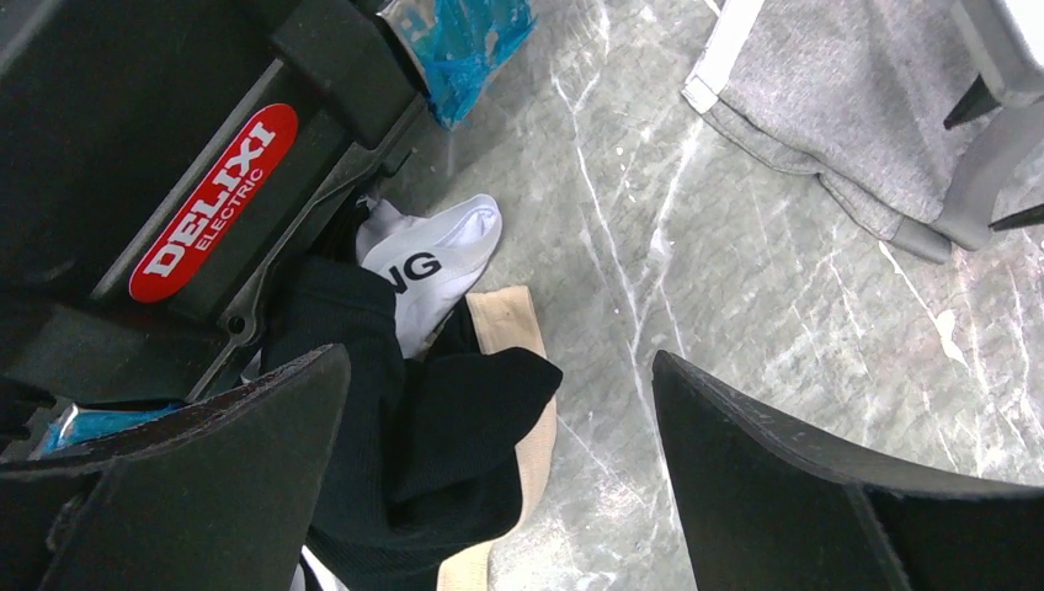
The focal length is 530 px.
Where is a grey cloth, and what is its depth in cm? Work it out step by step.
Position in the image: (853, 70)
Edge pixels: (751, 31), (967, 147)
Size in pixels = √((967 - 751)² + (147 - 31)²) = 245 px
Actual size ≈ 14.4 cm
Distance from the camera = focal length × actual size / size in pixels = 530 × 14.4 / 245 = 31.2 cm
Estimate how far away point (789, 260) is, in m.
0.316
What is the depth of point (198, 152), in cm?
15.7
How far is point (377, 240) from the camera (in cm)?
29.1
